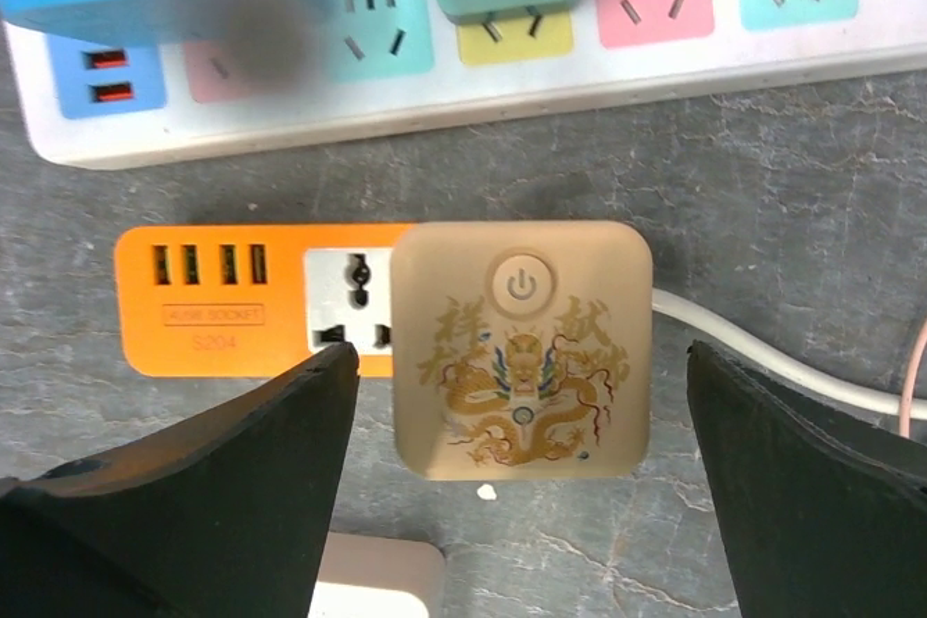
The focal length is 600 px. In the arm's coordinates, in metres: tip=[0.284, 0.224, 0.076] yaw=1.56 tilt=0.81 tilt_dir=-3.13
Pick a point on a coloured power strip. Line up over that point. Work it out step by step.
Coloured power strip: pixel (666, 35)
Going straight down, the gripper lands at: (522, 355)
Offset right in the image ≈ 0.042 m
Offset up in the image ≈ 0.089 m
Image right, in the arm's axes = (cos(yaw), sin(yaw)) = (cos(1.56), sin(1.56)) = (0.011, 1.000)
Image up, in the arm's axes = (-sin(yaw), cos(yaw)) = (-1.000, 0.011)
Move = offset right * image right + offset up * image up = 0.042 * (0.011, 1.000) + 0.089 * (-1.000, 0.011) = (-0.089, 0.043) m
Target = tip + move = (0.284, 0.224) + (-0.089, 0.043) = (0.195, 0.267) m
Length of the move = sqrt((-0.089)^2 + 0.043^2) = 0.099 m
Lined up before moving (within 0.02 m)? 0.099 >= 0.02, so no
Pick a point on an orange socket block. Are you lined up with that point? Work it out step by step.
Orange socket block: pixel (208, 278)
Going straight down, the gripper lands at: (522, 355)
Offset right in the image ≈ -0.100 m
Offset up in the image ≈ 0.018 m
Image right, in the arm's axes = (cos(yaw), sin(yaw)) = (cos(1.56), sin(1.56)) = (0.011, 1.000)
Image up, in the arm's axes = (-sin(yaw), cos(yaw)) = (-1.000, 0.011)
Move = offset right * image right + offset up * image up = -0.100 * (0.011, 1.000) + 0.018 * (-1.000, 0.011) = (-0.019, -0.100) m
Target = tip + move = (0.284, 0.224) + (-0.019, -0.100) = (0.265, 0.124) m
Length of the move = sqrt((-0.019)^2 + (-0.100)^2) = 0.102 m
Lined up (within 0.02 m)? 0.102 >= 0.02, so no
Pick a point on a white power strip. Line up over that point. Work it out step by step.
White power strip: pixel (380, 575)
Going straight down, the gripper lands at: (522, 355)
Offset right in the image ≈ -0.051 m
Offset up in the image ≈ -0.086 m
Image right, in the arm's axes = (cos(yaw), sin(yaw)) = (cos(1.56), sin(1.56)) = (0.011, 1.000)
Image up, in the arm's axes = (-sin(yaw), cos(yaw)) = (-1.000, 0.011)
Move = offset right * image right + offset up * image up = -0.051 * (0.011, 1.000) + (-0.086) * (-1.000, 0.011) = (0.085, -0.052) m
Target = tip + move = (0.284, 0.224) + (0.085, -0.052) = (0.369, 0.172) m
Length of the move = sqrt(0.085^2 + (-0.052)^2) = 0.100 m
Lined up before moving (within 0.02 m)? 0.100 >= 0.02, so no
